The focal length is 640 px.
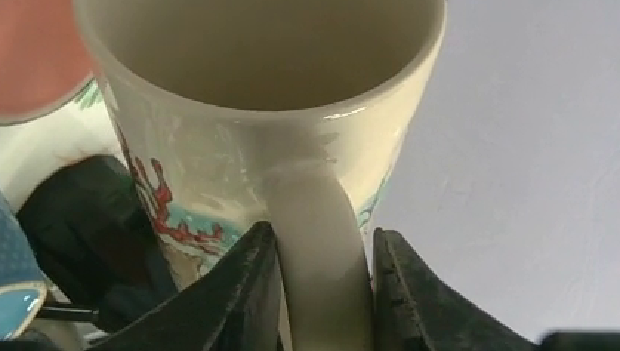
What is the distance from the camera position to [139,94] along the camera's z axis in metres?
0.130

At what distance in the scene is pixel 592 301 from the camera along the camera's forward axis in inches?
27.02

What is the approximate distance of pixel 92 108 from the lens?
0.383 metres

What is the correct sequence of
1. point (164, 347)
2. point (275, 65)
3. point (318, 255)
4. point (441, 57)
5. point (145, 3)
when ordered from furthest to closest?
point (441, 57)
point (275, 65)
point (145, 3)
point (318, 255)
point (164, 347)

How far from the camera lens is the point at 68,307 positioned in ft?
1.253

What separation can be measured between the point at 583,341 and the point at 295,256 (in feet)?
0.310

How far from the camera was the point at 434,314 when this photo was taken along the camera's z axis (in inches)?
3.50

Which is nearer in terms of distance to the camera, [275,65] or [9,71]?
[9,71]

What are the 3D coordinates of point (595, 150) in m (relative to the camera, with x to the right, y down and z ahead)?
(0.312, -0.027, 0.684)

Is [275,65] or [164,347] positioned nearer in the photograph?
[164,347]

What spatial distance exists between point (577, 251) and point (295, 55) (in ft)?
1.937

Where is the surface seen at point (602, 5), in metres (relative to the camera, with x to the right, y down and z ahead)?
(0.320, -0.186, 0.679)

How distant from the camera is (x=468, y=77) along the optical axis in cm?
73.1

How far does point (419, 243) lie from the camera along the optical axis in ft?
2.475

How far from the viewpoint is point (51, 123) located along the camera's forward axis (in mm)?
366

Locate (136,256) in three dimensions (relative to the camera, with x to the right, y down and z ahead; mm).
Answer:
(-103, 48, 387)

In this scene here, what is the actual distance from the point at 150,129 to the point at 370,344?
0.065m

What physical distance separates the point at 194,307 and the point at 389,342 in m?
0.029

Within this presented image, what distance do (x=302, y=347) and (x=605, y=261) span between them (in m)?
0.643

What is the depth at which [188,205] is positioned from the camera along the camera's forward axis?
158 mm

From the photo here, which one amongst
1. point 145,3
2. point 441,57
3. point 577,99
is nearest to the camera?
point 145,3

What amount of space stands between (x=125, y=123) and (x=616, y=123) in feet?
2.130
